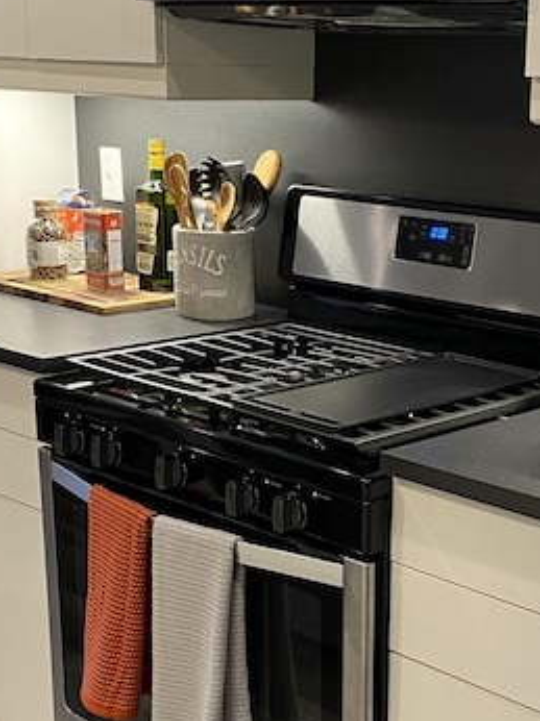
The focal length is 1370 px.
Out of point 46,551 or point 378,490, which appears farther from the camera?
point 46,551

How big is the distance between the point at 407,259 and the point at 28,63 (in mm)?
828

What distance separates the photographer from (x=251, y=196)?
2.61 meters

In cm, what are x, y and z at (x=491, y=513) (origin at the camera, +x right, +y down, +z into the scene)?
(28, 19, 169)

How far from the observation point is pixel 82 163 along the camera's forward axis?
3.22 m

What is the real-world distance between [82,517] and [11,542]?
31 centimetres

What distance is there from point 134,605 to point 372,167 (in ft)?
3.07

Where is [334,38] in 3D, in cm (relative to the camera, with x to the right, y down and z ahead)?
(12, -59, 256)

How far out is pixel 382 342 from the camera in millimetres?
2446

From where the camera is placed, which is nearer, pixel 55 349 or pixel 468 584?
pixel 468 584

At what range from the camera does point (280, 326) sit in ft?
8.49

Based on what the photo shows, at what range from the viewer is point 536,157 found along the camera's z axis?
7.41ft

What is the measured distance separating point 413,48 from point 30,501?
1.04 meters

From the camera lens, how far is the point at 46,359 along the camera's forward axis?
2332mm

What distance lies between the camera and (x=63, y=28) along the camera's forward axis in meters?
2.55

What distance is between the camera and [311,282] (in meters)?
2.59

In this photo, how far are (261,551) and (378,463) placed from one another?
0.24 meters

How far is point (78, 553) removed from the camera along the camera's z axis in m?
2.30

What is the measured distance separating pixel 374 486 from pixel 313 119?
105 cm

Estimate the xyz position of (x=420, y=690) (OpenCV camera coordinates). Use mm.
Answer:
(202, 445, 1811)

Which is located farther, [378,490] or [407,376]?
[407,376]
